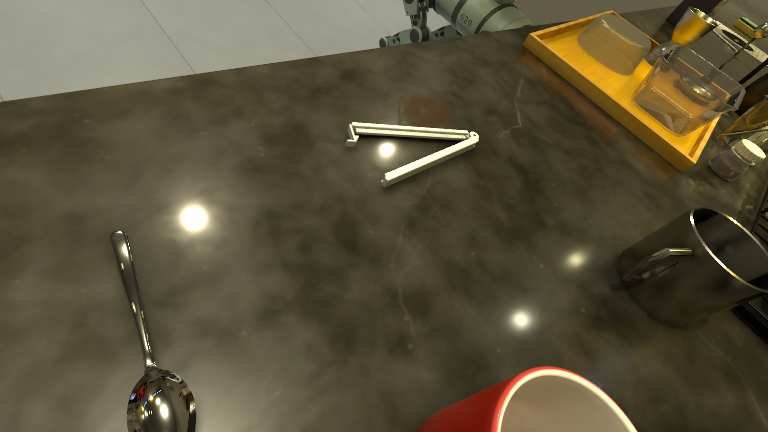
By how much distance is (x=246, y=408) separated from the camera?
0.206m

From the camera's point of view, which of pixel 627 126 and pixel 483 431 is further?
pixel 627 126

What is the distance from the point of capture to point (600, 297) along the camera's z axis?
34.7 cm

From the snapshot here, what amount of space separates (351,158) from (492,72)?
306 millimetres

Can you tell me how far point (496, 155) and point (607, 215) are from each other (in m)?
0.143

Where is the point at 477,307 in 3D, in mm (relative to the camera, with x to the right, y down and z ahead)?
(73, 71, 295)

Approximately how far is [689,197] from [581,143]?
0.562 ft

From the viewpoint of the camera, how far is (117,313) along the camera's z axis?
21.1 cm

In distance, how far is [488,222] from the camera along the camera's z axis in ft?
1.163

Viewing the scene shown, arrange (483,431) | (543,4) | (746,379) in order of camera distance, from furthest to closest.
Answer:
(543,4) → (746,379) → (483,431)

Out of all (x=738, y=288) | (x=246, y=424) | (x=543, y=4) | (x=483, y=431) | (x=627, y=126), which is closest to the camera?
(x=483, y=431)

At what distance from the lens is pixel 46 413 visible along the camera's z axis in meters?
0.178

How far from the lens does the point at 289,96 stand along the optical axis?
36.3cm

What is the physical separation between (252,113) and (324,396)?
240mm

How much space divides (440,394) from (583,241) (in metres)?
0.235

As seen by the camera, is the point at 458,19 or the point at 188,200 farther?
the point at 458,19

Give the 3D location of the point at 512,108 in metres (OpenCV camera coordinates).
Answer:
(0.168, -0.141, 0.495)

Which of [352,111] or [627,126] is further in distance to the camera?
[627,126]

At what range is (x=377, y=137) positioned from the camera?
372 mm

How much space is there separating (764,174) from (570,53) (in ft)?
1.304

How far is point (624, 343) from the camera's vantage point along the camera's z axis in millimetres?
324

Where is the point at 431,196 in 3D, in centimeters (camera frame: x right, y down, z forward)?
(4.4, -1.8, 34.9)

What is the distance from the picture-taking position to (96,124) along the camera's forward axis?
275mm
